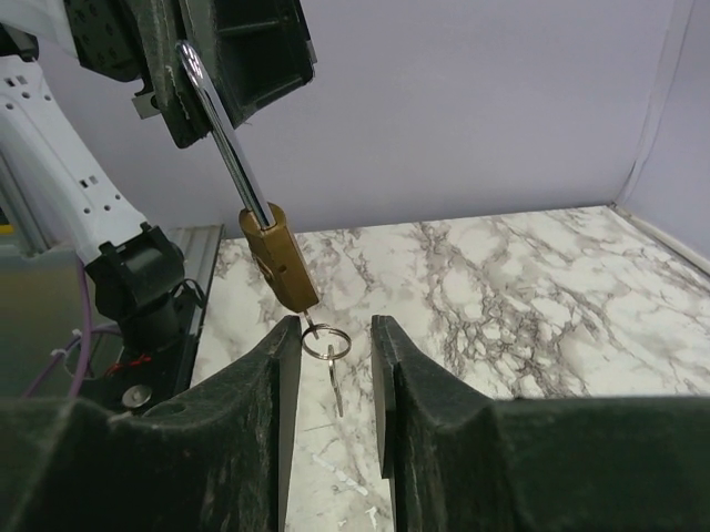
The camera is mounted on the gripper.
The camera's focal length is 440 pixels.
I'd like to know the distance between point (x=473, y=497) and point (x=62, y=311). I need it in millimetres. 677 mm.
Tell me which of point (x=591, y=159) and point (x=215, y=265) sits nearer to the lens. Point (x=215, y=265).
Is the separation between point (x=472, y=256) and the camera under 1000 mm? Yes.
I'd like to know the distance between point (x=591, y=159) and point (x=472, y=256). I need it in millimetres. 324 mm.
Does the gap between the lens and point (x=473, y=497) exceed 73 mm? No.
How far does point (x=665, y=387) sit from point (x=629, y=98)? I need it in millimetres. 511 mm.
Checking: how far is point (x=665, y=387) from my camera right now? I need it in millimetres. 462 mm.
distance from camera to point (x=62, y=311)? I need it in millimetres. 582 mm.
